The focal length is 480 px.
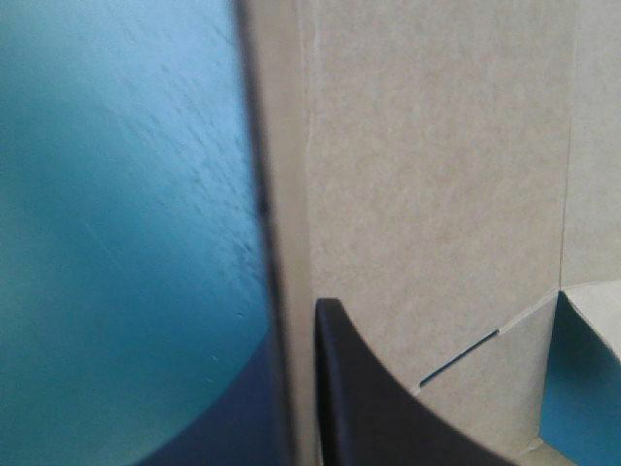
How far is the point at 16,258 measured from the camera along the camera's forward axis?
0.325m

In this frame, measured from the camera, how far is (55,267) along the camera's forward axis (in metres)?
0.325

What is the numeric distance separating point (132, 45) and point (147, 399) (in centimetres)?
24.7

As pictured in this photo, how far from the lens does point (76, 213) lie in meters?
0.331

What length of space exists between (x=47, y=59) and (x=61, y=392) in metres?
0.231

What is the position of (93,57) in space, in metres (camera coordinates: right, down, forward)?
(-0.154, -0.110, 0.351)

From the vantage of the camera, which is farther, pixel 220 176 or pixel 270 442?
pixel 220 176

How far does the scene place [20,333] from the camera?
12.47 inches

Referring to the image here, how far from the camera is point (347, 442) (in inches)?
2.48

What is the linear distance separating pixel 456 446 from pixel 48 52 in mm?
382

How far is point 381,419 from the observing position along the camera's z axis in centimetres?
6.9

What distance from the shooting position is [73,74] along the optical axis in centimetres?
34.8

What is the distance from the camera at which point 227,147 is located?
0.342 meters

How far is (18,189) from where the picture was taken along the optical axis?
333 millimetres

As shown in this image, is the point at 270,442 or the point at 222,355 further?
the point at 222,355

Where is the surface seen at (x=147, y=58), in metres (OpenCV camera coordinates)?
(-0.116, -0.110, 0.352)

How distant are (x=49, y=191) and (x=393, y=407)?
0.326m

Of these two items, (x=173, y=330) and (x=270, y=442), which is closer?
(x=270, y=442)

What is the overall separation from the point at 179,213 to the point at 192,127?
6.2cm

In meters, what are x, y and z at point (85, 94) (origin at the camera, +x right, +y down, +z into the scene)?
(-0.158, -0.082, 0.346)

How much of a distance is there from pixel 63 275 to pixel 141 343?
0.070 meters
